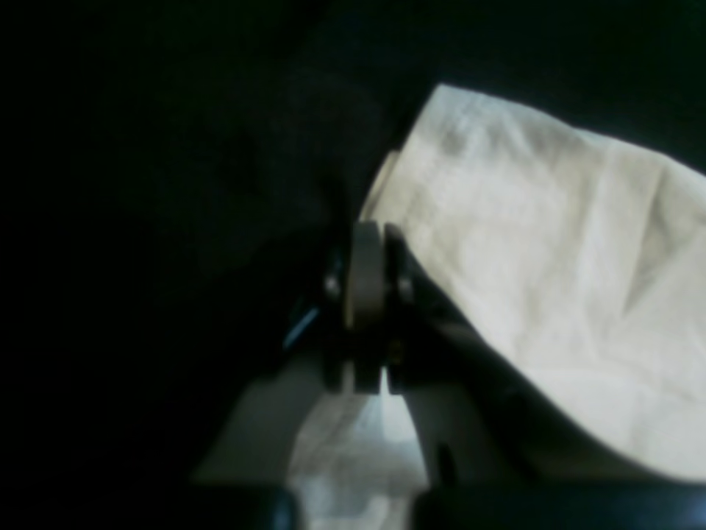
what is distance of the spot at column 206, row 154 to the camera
10.7 cm
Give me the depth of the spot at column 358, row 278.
9.6 cm
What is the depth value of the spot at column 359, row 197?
11.5 cm
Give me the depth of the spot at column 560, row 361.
12.3 cm
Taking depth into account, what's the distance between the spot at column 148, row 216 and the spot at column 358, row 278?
5.8 cm
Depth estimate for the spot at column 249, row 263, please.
10.9 cm
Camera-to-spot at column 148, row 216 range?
10.6 cm
